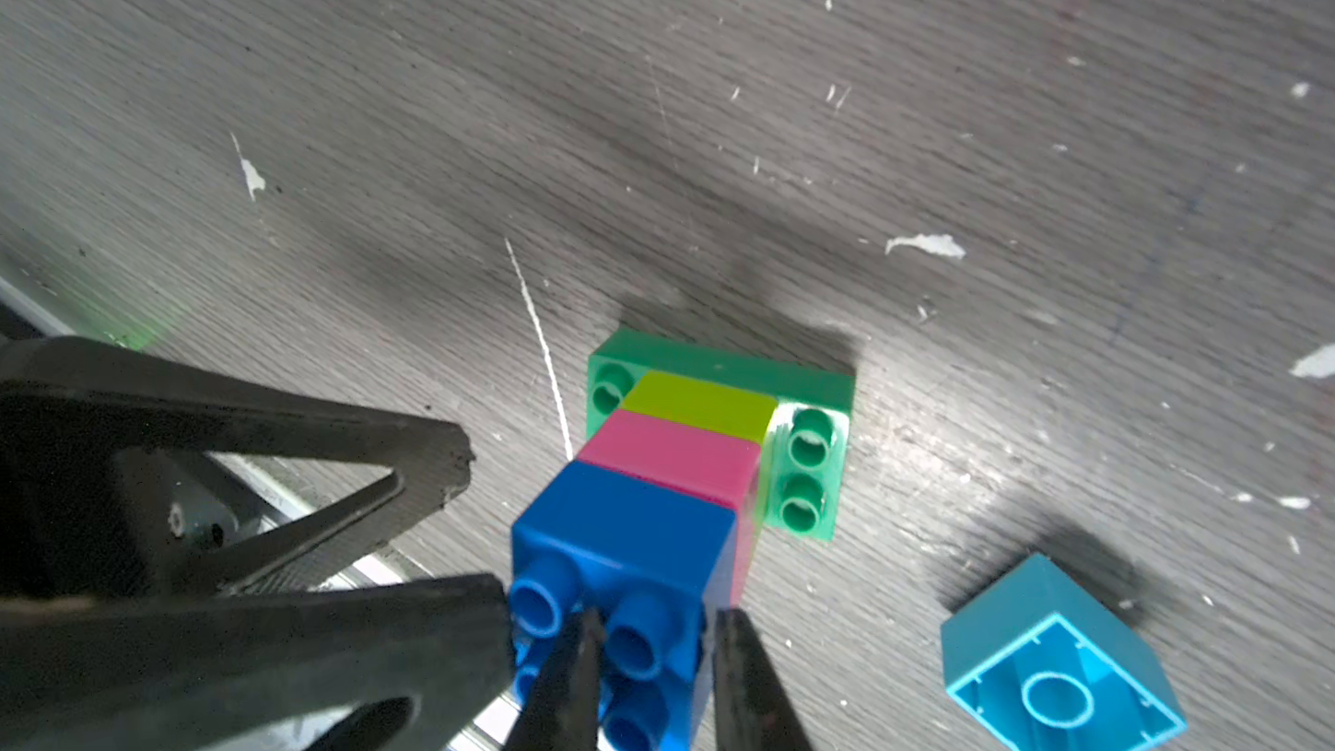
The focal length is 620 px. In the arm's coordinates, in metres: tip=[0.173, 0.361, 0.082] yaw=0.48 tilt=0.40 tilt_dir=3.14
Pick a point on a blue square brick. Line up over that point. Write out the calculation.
Blue square brick: at (625, 546)
Going straight down, the gripper lands at: (674, 638)
Error right in the picture ~ -0.009 m
Error up in the picture ~ 0.013 m
Picture right, in the arm's axes = (cos(yaw), sin(yaw)) = (cos(0.48), sin(0.48)) = (0.887, 0.462)
Picture up, in the arm's axes = (-sin(yaw), cos(yaw)) = (-0.462, 0.887)
Move = error right * picture right + error up * picture up = -0.009 * (0.887, 0.462) + 0.013 * (-0.462, 0.887) = (-0.014, 0.007) m
Goal = tip + move = (0.173, 0.361) + (-0.014, 0.007) = (0.159, 0.368) m
Length of the move = sqrt((-0.014)**2 + 0.007**2) = 0.016 m
Lined up before the move (within 0.02 m)? 0.016 < 0.02, so yes
